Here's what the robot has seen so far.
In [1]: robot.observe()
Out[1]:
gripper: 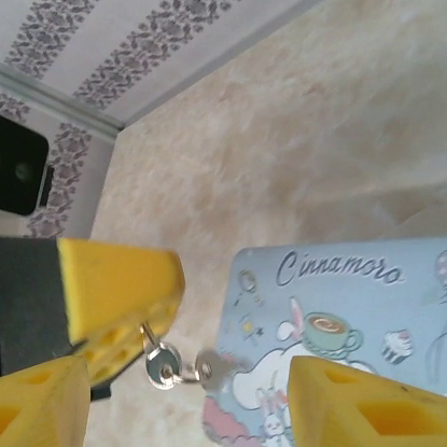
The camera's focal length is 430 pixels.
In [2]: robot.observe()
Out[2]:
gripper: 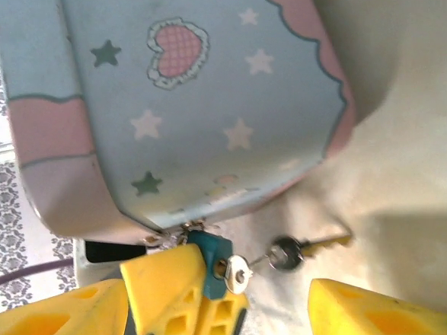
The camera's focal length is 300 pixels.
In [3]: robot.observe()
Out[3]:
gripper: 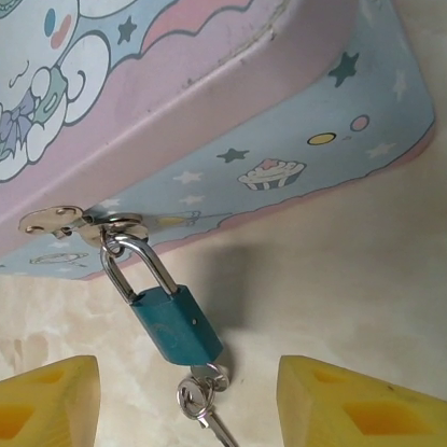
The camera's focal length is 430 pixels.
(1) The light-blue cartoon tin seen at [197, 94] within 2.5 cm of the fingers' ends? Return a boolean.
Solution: false
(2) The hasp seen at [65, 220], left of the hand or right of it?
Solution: left
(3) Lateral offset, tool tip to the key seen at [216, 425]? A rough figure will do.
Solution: right: 1 cm
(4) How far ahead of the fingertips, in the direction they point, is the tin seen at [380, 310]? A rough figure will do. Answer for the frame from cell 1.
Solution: 10 cm
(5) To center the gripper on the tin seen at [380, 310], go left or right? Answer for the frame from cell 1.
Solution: right
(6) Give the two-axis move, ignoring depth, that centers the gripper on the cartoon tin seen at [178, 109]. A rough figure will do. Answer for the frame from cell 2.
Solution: left: 1 cm; up: 6 cm
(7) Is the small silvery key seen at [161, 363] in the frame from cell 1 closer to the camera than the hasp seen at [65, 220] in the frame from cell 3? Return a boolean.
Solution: false
